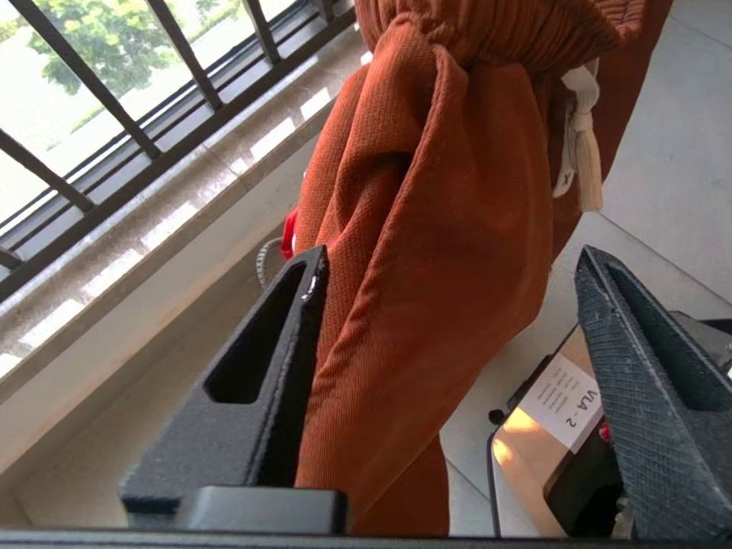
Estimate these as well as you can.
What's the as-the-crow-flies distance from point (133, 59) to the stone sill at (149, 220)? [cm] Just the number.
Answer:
25.4
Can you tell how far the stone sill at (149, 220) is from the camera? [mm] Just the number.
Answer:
874
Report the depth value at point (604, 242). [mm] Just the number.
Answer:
994
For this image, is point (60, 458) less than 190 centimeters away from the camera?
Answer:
Yes.
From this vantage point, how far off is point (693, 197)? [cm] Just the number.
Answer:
99.3
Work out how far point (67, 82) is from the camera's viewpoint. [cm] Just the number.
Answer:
73.2
